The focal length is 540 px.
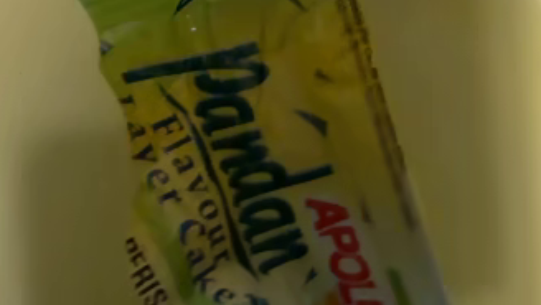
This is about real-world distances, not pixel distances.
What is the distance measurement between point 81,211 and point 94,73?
25mm

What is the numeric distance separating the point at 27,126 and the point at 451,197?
0.271 ft

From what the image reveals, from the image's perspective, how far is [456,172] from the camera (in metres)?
0.112

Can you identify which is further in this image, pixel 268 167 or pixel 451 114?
pixel 451 114

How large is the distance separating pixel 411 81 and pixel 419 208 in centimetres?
2.7

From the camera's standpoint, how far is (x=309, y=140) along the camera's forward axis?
3.50 inches

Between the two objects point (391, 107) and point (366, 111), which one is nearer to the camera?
point (366, 111)

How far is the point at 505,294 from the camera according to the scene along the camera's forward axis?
114 mm

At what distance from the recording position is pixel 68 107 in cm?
10.0

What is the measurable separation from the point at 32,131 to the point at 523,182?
0.098 meters

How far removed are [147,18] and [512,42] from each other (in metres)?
0.075

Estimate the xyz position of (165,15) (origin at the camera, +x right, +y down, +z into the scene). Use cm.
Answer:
(-1.7, -2.2, 9.0)

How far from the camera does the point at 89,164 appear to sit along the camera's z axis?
10.1 cm

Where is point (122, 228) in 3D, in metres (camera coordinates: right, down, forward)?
(-0.026, 0.014, 0.101)

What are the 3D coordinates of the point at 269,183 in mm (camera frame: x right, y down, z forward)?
(0, 5, 90)

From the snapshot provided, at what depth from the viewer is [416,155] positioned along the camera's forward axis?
0.110 meters

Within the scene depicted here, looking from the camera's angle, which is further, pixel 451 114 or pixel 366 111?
pixel 451 114

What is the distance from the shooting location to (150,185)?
89mm

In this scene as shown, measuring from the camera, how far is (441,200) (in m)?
0.111

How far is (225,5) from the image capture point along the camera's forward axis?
88 mm
